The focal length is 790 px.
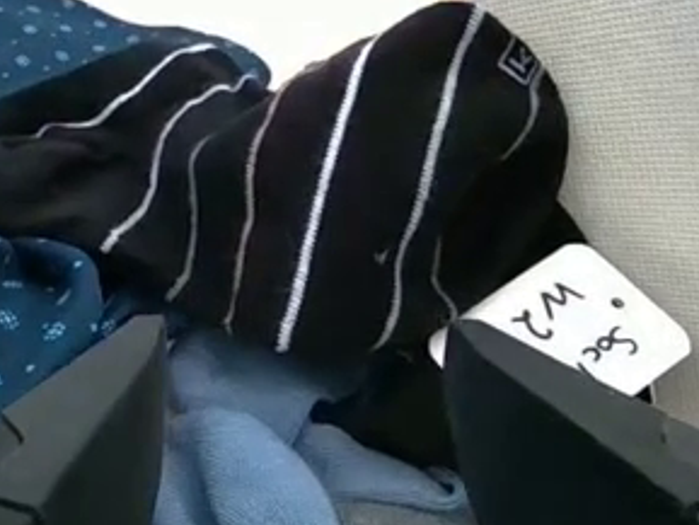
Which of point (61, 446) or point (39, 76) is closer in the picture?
point (61, 446)

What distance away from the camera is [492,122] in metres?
0.174

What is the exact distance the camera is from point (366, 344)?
0.543ft

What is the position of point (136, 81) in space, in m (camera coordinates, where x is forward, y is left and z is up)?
(0.214, 0.060, 0.051)

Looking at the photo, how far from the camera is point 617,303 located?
7.44 inches

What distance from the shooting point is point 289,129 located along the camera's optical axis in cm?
17.2

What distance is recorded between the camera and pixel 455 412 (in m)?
0.105

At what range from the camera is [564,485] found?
7.9 cm

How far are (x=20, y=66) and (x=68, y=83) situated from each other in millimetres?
48

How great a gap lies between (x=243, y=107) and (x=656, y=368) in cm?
11.4

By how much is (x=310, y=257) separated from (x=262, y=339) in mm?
20

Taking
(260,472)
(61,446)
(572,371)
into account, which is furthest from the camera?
(260,472)

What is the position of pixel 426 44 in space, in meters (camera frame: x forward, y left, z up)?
(0.173, -0.016, 0.048)

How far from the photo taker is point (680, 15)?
171mm

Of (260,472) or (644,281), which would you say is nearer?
(260,472)

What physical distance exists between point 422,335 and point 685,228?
0.217ft

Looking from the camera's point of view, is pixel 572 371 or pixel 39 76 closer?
pixel 572 371

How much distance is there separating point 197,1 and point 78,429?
292 mm

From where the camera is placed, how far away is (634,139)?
0.189m

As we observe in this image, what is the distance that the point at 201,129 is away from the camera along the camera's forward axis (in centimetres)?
19.8

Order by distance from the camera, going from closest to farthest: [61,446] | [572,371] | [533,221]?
[61,446] → [572,371] → [533,221]

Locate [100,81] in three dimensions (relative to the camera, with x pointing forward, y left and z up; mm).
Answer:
(216, 71, 52)

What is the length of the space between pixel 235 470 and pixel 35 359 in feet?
0.149
